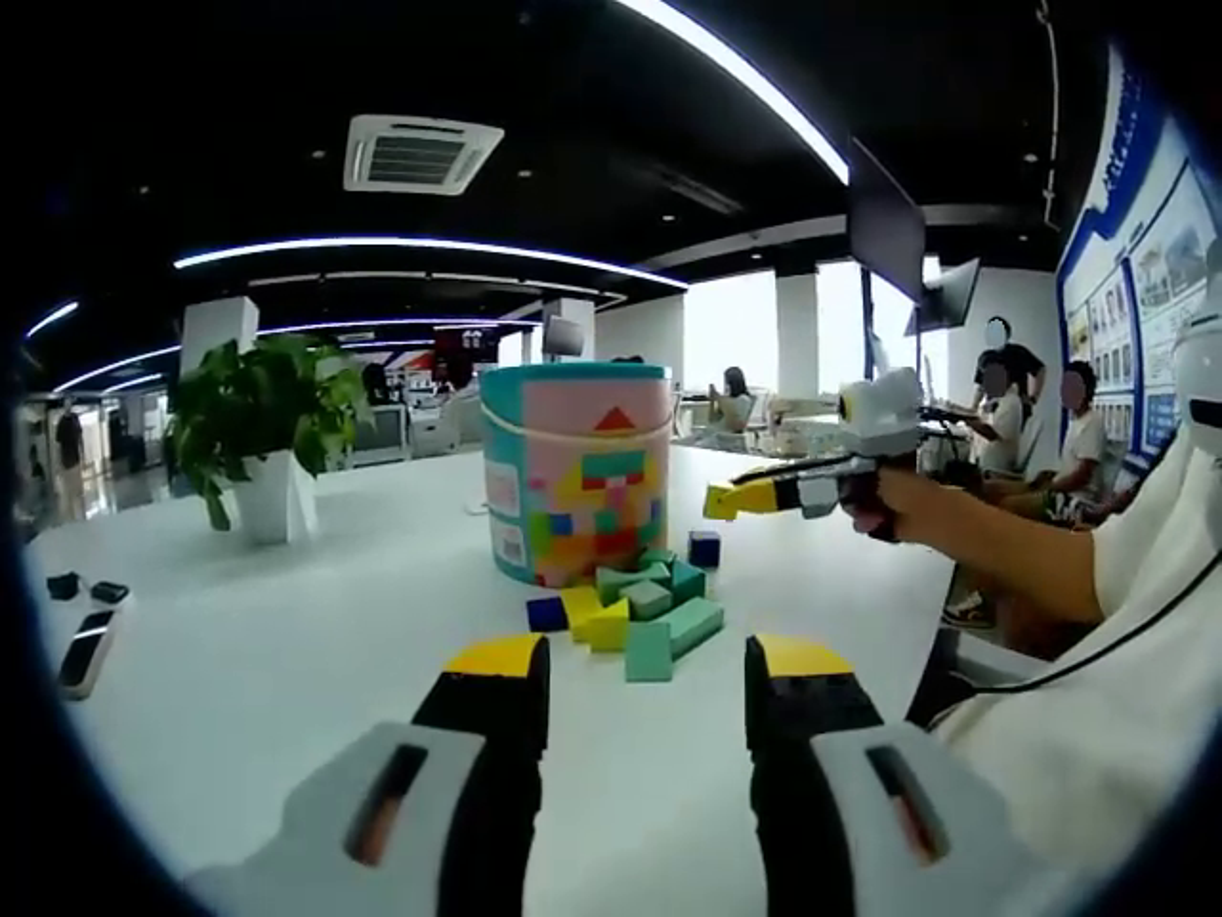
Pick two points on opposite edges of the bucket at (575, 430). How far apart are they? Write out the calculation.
Real span ≈ 17.3 cm
Opposite edges: (485, 479), (666, 469)
Span in pixels = sqrt((666 - 485)^2 + (479 - 469)^2) = 181 px
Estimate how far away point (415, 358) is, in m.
5.623
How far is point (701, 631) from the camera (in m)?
0.273
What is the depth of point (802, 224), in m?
3.465
